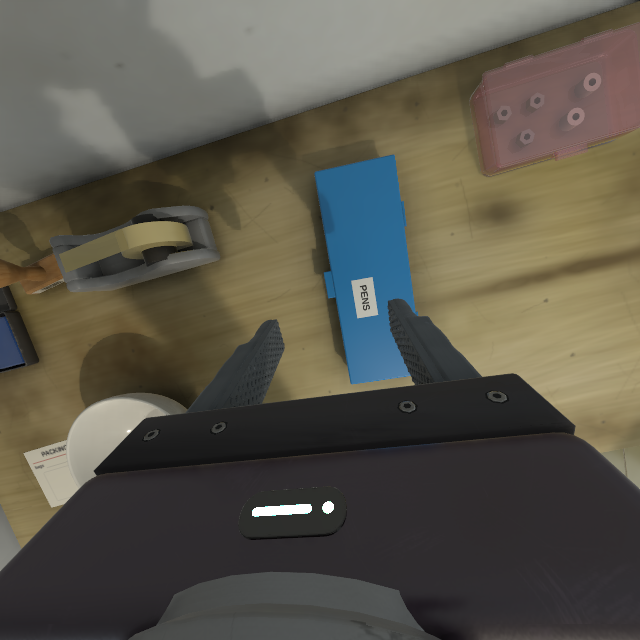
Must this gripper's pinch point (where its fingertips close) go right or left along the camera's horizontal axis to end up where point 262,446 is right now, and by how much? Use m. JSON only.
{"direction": "left", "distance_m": 0.023}

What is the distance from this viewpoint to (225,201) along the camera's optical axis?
303 millimetres

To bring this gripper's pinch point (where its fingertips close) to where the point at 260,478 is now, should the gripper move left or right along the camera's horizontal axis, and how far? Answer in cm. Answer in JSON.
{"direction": "left", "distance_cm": 2.2}

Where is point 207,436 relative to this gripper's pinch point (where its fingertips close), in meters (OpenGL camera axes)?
(-0.040, -0.027, 0.116)

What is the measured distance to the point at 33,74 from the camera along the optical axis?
0.179 meters

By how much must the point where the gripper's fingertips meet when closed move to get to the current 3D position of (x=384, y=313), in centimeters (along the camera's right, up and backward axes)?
(5.8, 1.1, -9.0)

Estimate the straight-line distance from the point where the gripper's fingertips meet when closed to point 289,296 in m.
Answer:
0.141

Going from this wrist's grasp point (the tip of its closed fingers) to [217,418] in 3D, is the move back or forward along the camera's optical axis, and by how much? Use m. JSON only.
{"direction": "back", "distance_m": 0.110}

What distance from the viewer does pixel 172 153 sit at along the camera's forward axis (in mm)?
300

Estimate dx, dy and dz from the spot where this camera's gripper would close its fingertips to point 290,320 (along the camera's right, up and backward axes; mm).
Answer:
(-46, 3, -134)

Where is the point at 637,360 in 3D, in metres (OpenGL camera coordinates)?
(0.364, -0.046, -0.301)

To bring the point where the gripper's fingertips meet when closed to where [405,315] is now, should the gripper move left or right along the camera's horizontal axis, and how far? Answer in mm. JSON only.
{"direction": "right", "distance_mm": 37}

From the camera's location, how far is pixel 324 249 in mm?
304

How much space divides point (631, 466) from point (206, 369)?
167.5cm

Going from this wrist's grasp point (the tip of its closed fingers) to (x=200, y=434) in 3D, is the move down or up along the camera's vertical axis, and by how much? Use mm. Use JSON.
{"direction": "down", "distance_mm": 27}

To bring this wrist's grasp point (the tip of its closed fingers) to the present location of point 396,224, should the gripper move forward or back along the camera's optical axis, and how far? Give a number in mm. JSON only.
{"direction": "forward", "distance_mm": 76}

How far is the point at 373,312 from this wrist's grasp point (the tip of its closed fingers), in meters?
0.102

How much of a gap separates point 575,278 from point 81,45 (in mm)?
474

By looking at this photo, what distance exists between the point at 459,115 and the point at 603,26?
0.150 metres

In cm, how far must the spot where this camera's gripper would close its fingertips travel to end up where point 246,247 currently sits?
18.1
